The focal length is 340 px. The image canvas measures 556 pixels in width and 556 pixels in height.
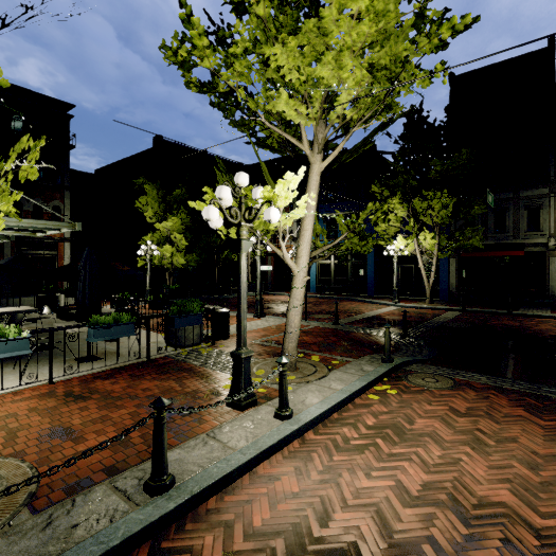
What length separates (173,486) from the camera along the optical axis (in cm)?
350

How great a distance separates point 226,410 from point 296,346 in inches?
87.3

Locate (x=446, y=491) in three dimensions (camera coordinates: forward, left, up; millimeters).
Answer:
(3598, -1759, -2221)

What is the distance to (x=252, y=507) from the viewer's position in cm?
340

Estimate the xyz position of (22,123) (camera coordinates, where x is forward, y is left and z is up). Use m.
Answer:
(19.87, 15.01, 9.14)

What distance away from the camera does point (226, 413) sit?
5.25 meters

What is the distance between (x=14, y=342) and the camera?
590cm

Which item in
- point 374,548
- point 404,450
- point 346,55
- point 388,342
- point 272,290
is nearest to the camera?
point 374,548

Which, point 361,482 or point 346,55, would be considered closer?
point 361,482

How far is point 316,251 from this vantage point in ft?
23.4

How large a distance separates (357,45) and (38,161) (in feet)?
73.2

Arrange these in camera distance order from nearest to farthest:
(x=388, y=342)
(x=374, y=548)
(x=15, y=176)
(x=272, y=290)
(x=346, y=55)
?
(x=374, y=548), (x=346, y=55), (x=388, y=342), (x=15, y=176), (x=272, y=290)

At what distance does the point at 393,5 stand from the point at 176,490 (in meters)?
6.31

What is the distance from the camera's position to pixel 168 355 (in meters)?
8.51

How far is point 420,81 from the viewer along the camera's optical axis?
5.11 metres

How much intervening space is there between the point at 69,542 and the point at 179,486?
3.12ft

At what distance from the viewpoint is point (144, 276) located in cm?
2864

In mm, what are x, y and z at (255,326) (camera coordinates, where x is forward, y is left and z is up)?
(12394, 790, -1744)

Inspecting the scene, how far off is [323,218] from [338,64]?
22276 mm

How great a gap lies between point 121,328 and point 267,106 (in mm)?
5351

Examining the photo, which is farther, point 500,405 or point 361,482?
point 500,405

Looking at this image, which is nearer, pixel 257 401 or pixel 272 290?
pixel 257 401

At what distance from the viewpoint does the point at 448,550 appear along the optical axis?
288 centimetres
